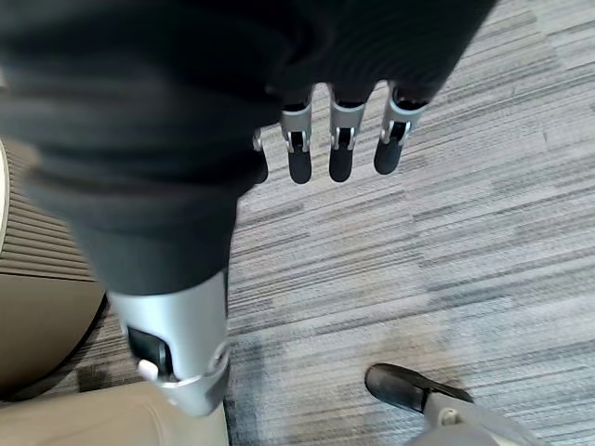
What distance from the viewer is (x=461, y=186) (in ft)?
1.899

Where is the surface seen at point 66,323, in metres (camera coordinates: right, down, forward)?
(-0.481, 0.189, 0.645)

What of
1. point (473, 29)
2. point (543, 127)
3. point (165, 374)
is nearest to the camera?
point (473, 29)

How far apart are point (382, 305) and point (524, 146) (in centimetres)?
40.8

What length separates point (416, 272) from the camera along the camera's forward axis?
1.863 feet

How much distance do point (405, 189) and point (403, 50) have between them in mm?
587

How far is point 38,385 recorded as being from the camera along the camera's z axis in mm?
748

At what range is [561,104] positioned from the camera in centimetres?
56.2

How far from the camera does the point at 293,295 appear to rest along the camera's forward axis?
2.046 feet

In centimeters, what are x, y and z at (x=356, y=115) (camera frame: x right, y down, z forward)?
(3.4, -5.8, 13.9)

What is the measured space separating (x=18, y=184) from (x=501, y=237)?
36.36 inches

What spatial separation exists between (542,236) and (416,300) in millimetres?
245

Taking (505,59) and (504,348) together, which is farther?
(505,59)

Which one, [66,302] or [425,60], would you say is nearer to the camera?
[425,60]

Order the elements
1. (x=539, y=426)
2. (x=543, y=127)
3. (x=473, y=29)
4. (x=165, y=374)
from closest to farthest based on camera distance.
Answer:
(x=473, y=29)
(x=165, y=374)
(x=539, y=426)
(x=543, y=127)

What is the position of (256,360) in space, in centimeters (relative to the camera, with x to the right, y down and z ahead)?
(-6.1, 25.7, 61.8)

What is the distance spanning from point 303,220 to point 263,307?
209 mm

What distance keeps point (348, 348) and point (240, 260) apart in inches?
11.65

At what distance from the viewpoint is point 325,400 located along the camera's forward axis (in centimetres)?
56.9

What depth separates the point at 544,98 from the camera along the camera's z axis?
57.2cm

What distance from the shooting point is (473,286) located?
21.14 inches

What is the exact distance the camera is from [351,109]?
0.434ft
